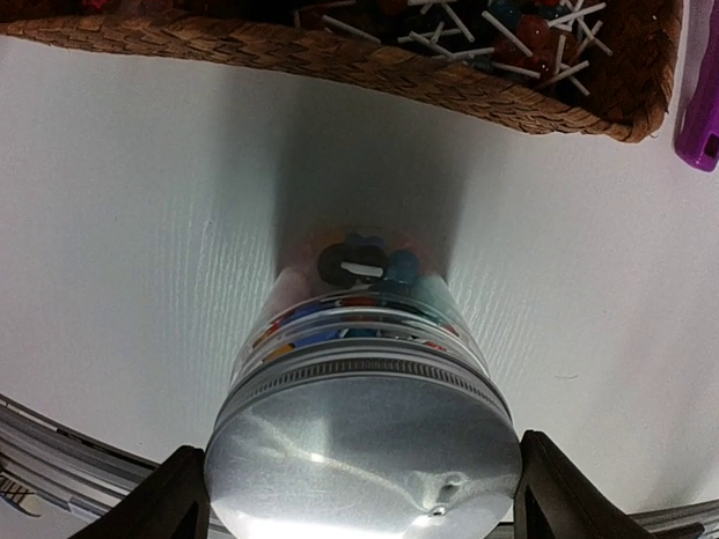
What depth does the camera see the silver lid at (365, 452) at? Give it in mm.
About 83 millimetres from the camera.

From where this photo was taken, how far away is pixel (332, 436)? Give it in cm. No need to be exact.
The camera is 8 centimetres from pixel (332, 436).

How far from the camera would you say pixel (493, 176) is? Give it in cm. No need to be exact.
Somewhere near 18 centimetres.

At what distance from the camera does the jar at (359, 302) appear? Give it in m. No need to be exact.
Looks like 0.11 metres.

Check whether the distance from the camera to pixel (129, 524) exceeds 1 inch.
yes

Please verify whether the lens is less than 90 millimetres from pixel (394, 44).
no

